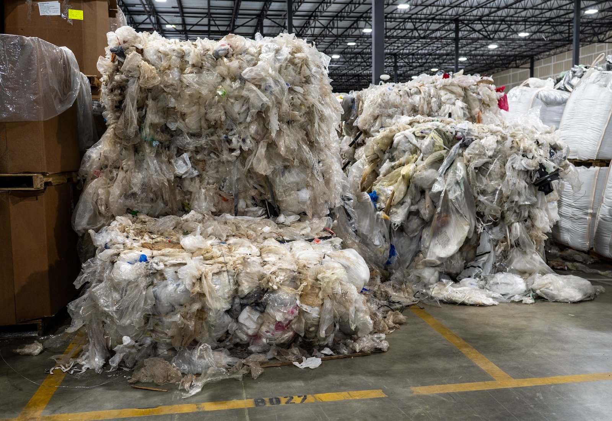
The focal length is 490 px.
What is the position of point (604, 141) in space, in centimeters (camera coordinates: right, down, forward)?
(394, -91, 643)

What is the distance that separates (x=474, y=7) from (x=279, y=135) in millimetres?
17101

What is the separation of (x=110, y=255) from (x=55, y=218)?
3.39ft

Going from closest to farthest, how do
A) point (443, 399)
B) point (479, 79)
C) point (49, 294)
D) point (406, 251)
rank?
point (443, 399) < point (49, 294) < point (406, 251) < point (479, 79)

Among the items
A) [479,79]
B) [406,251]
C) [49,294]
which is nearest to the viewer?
[49,294]

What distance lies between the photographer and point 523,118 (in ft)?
19.7

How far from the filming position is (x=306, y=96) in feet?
14.0

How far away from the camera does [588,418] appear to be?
9.13 feet

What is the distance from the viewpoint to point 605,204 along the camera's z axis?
20.6 feet

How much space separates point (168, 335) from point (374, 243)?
2602mm

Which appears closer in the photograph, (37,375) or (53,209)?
(37,375)

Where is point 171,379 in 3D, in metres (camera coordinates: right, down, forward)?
(-0.90, 1.12, 3.25)

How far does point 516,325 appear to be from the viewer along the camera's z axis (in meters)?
4.32

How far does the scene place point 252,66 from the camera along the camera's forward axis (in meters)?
4.11

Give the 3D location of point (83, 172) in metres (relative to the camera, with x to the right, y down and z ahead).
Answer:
(-2.06, -0.35, 4.50)

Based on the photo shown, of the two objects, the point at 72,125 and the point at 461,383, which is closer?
the point at 461,383

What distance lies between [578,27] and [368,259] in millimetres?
12508

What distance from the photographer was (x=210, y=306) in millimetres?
3262

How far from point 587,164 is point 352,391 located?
543 centimetres

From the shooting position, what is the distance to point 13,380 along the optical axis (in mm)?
3301

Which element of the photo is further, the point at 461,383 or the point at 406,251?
the point at 406,251

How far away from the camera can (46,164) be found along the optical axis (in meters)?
3.96

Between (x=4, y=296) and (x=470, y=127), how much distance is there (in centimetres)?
481
